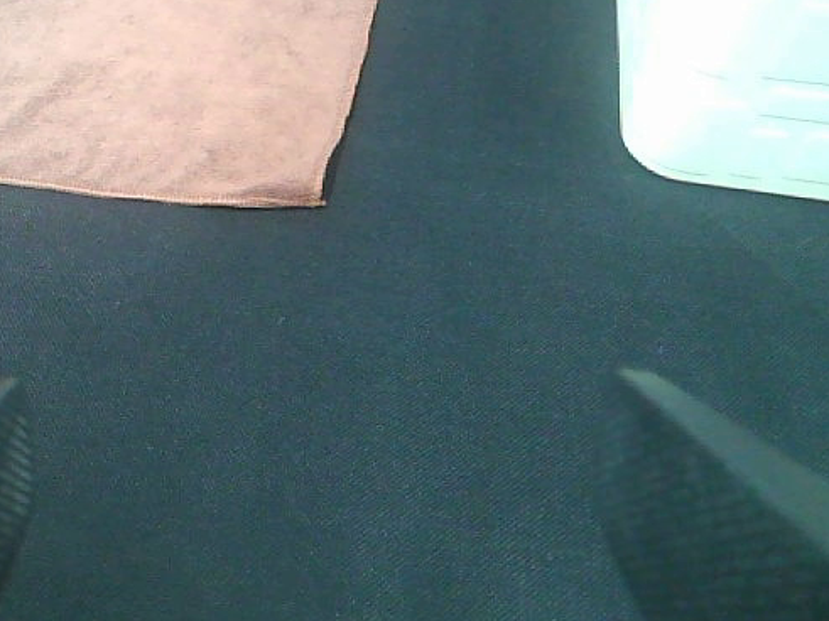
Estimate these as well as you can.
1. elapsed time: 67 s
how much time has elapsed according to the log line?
67 s have elapsed.
2. Could you estimate how far the point @ <730, 46> is from the camera? No need to be exact. Reply in plain English.
Around 39 centimetres.
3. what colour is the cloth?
The cloth is a pinkish peach colour.
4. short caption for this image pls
Gripper above a dark fabric surface
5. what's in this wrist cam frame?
Two dark ridged gripper fingers over a dark woven surface, with part of a stitched-edge cloth at the top left and a pale round-cornered item at the top right.
6. what in-plane offset gets the end effector aligned with the point @ <730, 46> in the wrist cam view
No need to be exact. Reply in plain English.
Jog 20 centimetres to the right and 1 centimetre up.
